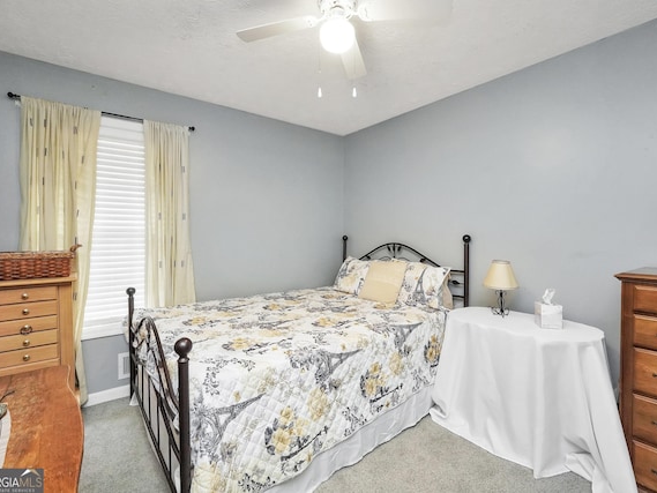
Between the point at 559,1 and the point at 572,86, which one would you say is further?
the point at 572,86

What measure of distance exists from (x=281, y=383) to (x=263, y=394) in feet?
0.33

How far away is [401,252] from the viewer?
3619mm

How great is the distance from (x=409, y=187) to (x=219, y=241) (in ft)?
6.83

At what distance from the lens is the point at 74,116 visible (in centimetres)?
267

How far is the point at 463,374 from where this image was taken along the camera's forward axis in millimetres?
2327

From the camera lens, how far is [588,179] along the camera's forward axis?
222 cm

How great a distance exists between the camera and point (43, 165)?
2.57 meters

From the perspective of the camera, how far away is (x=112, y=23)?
2089 millimetres

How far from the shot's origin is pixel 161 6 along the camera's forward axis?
1910mm

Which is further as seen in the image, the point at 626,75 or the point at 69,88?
the point at 69,88

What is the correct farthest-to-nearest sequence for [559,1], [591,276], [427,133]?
[427,133] → [591,276] → [559,1]

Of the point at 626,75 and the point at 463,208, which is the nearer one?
the point at 626,75

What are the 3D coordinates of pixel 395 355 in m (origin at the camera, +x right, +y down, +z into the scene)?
(0.47, 0.75, 2.23)

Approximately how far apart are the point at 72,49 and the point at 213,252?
6.16ft

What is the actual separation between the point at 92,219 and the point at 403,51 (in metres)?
2.76

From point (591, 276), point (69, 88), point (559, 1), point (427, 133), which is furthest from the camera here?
point (427, 133)

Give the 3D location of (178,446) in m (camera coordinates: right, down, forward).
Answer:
(-0.69, 0.93, 1.53)

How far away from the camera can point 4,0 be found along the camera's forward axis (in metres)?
1.91

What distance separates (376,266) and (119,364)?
249 cm

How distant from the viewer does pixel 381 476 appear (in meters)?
1.89

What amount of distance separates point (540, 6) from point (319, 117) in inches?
88.2

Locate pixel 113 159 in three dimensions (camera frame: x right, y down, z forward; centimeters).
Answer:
(-185, -75, 288)
